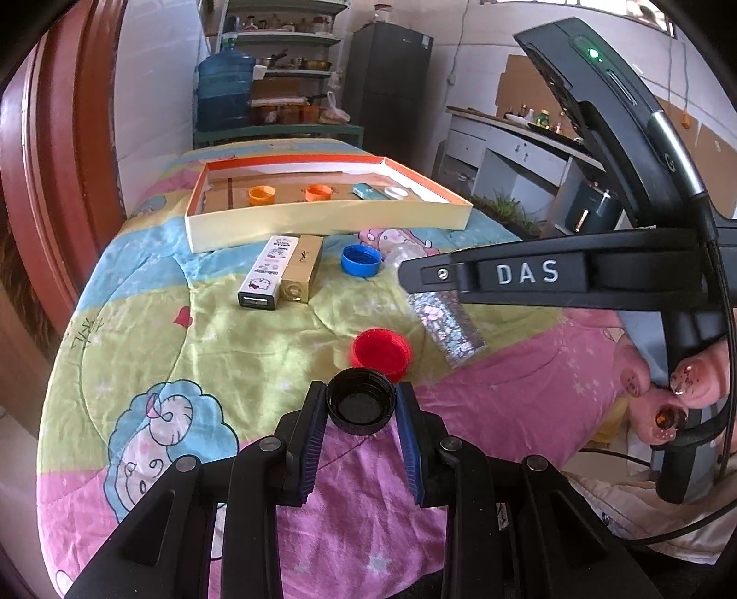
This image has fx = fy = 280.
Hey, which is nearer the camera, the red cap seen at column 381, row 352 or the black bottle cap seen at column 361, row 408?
The black bottle cap
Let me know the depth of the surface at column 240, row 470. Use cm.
6.4 cm
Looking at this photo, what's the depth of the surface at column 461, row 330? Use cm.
14.7 cm
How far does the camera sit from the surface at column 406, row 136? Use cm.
216.6 cm
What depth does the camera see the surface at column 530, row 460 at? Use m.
0.065 m
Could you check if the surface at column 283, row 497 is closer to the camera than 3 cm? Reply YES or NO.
NO
